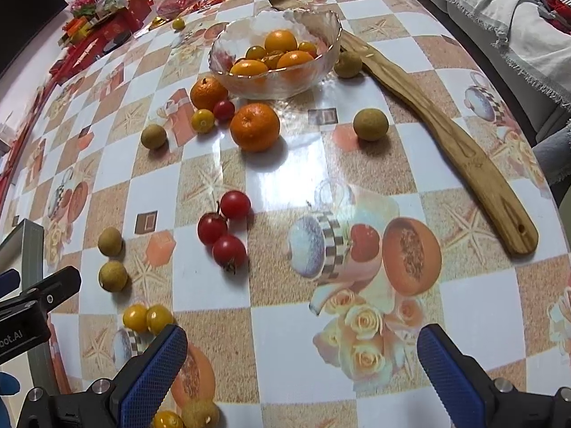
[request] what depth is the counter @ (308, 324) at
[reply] about 0.169 m
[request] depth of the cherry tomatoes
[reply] about 0.181 m
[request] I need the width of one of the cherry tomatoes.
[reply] about 0.022 m
